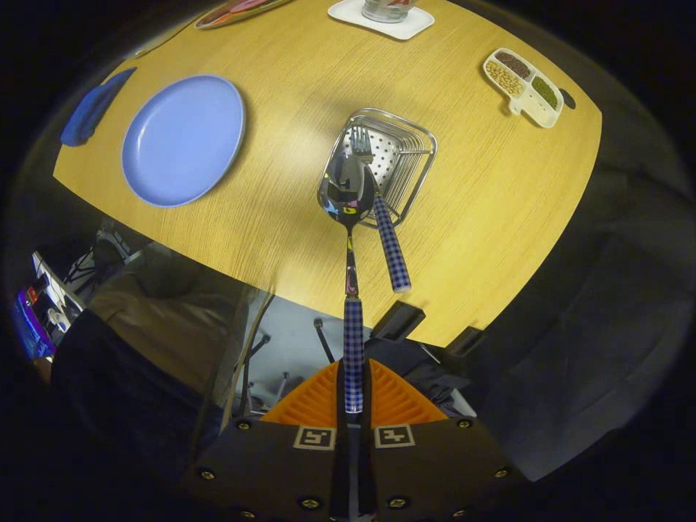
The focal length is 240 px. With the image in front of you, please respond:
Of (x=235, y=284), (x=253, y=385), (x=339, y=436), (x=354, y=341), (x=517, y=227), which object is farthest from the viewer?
(x=253, y=385)

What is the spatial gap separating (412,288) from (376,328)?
101 mm

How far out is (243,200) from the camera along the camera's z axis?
0.271 metres

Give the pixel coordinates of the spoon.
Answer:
(351, 290)

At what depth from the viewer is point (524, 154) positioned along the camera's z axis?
0.246 metres

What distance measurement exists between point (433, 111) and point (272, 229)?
27.0 cm

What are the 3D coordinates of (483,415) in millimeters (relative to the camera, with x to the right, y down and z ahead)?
(477, 623, 559)

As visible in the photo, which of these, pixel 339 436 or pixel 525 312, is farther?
pixel 525 312

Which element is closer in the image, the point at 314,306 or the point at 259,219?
the point at 259,219

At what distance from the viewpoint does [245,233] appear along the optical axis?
29.2 centimetres

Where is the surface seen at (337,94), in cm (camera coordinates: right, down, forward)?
(-1.5, -22.6, 21.4)

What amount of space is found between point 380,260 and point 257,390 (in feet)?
5.356

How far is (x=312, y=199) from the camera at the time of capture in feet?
0.914

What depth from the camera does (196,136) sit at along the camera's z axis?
0.217 metres

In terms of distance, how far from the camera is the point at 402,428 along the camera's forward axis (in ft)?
0.203

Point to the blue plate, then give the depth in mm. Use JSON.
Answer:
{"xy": [183, 141], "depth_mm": 216}

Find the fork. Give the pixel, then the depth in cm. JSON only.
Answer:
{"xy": [383, 217], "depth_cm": 19.6}

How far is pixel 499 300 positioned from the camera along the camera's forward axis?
0.374 m

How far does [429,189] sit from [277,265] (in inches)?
9.13

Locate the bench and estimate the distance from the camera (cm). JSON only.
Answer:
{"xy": [481, 210], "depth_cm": 29.1}

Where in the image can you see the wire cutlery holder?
(412, 163)

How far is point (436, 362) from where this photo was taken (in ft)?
2.400
